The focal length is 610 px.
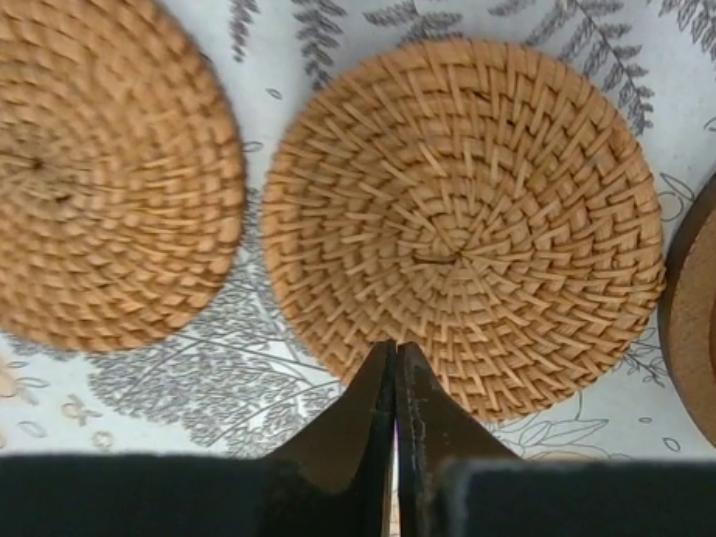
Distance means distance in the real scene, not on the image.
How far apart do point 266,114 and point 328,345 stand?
0.200 feet

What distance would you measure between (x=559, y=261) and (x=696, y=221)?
31 millimetres

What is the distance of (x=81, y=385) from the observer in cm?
19.2

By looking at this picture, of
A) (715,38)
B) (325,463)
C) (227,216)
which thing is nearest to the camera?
(325,463)

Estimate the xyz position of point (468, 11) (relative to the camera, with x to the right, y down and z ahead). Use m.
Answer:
(0.024, -0.057, 0.133)

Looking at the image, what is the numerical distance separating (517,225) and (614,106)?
0.034 m

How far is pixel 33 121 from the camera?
0.157 meters

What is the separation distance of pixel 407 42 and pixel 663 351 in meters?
0.099

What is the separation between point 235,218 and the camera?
0.156 metres

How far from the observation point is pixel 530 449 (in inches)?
6.69

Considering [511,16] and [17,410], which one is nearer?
[511,16]

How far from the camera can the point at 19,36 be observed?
0.495 ft

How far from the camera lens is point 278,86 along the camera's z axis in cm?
14.8

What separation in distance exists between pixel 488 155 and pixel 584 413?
0.078 meters

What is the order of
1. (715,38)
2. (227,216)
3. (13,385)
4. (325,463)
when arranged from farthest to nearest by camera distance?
(13,385)
(227,216)
(715,38)
(325,463)

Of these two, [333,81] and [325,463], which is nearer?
[325,463]

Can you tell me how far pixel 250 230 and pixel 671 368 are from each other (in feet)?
0.368

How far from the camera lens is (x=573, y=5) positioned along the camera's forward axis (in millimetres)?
129

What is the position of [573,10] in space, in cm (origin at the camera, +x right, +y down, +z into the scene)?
(4.7, -5.6, 12.9)

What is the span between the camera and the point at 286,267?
0.513 ft

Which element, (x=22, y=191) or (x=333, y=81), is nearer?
(x=333, y=81)

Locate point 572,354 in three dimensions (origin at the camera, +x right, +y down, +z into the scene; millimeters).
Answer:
(54, 22, 151)

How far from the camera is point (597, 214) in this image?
13.6 centimetres
